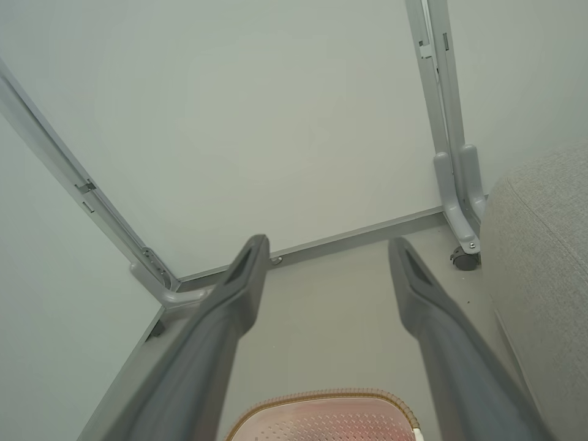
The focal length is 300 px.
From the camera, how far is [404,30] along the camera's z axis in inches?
24.45

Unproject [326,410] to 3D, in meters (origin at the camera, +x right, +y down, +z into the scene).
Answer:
(0.051, 0.295, 0.459)

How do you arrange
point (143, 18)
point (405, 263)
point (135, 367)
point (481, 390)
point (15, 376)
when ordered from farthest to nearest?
point (135, 367)
point (143, 18)
point (15, 376)
point (405, 263)
point (481, 390)

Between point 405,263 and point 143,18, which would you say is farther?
point 143,18

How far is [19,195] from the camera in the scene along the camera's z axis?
0.70 metres

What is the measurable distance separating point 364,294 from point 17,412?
771 millimetres

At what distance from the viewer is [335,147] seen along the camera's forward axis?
2.551ft

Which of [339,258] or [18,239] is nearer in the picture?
[18,239]

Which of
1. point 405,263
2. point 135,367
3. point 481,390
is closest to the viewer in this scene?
point 481,390

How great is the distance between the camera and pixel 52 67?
0.76 metres

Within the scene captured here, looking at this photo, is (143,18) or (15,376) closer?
(15,376)

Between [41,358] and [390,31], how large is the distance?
3.374 ft

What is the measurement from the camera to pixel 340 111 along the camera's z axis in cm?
72.8

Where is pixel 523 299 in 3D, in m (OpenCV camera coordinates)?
(0.267, 0.092, 0.324)

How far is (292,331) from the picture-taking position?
78.5 centimetres

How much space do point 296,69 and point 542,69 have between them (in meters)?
0.55

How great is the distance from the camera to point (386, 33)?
2.066ft

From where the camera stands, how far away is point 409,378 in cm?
55.7

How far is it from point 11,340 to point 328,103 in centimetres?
84.6

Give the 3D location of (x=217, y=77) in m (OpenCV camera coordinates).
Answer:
(-0.183, -0.344, 0.728)

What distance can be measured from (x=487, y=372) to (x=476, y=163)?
81.0cm

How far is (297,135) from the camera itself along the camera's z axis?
77.5 cm

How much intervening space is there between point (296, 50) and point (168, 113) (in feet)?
1.20
